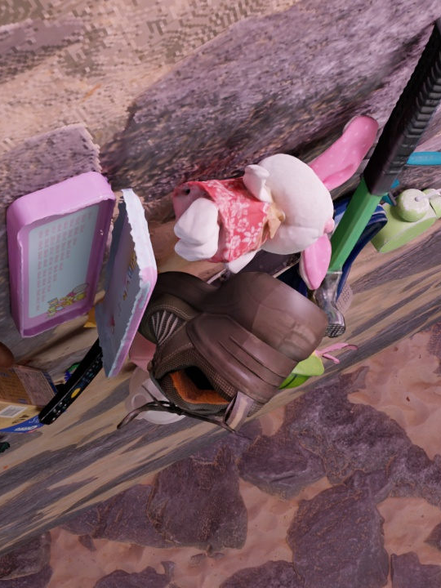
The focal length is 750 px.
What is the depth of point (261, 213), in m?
0.555
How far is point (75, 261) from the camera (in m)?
0.524
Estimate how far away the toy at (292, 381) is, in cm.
79.2
